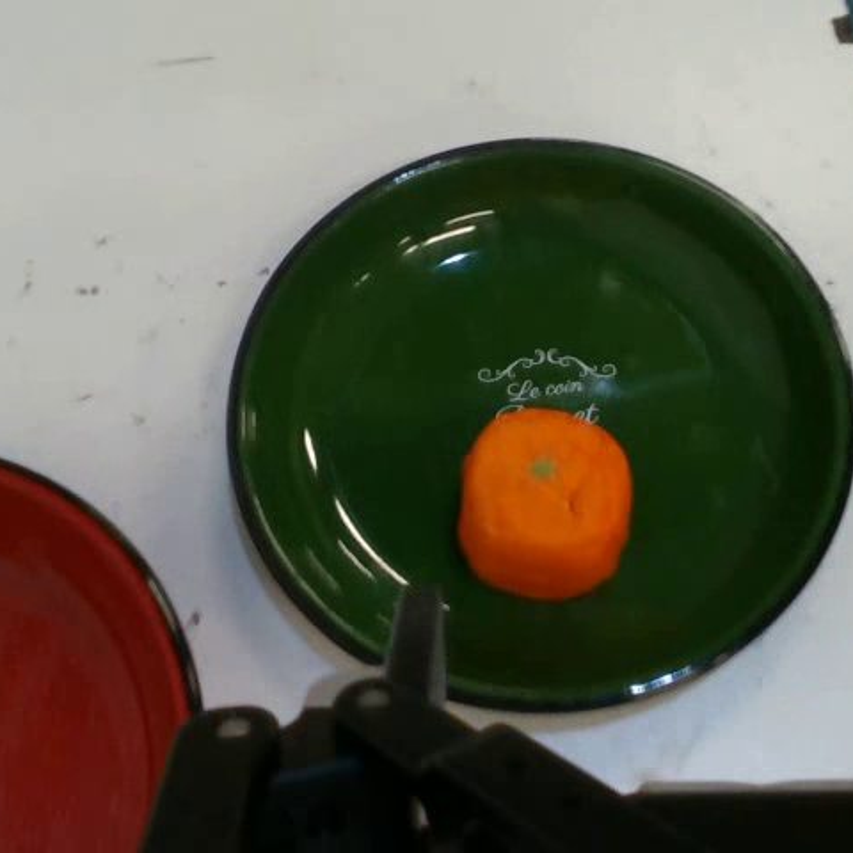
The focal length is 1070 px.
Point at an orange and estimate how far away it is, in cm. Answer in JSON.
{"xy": [546, 505], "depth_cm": 35.4}
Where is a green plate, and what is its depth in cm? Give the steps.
Location: (709, 301)
Edge pixels: (258, 303), (827, 542)
Span in the image = sqrt((827 - 258)^2 + (542 - 303)^2) = 617 px
Physical span: about 22.4 cm
Depth = focal length * physical span / span in the image = 1070 * 22.4 / 617 = 38.8 cm
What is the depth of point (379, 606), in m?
0.377
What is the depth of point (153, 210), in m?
0.466
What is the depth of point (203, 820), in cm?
10.4
